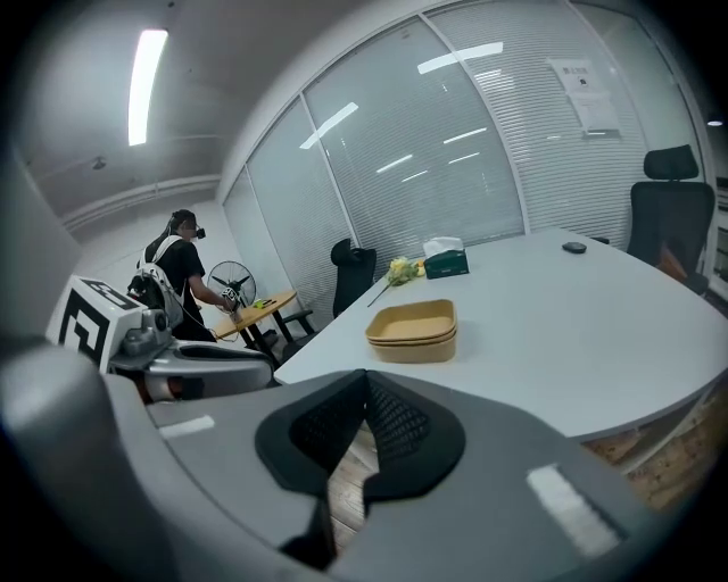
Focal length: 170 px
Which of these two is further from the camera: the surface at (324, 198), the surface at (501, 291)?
the surface at (324, 198)
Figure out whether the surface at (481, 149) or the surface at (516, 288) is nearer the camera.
the surface at (516, 288)
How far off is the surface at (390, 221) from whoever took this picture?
107.3 centimeters
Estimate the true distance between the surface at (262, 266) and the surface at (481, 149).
249.5 centimeters
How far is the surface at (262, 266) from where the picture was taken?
207.7 centimeters
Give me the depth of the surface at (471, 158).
69.9 centimeters
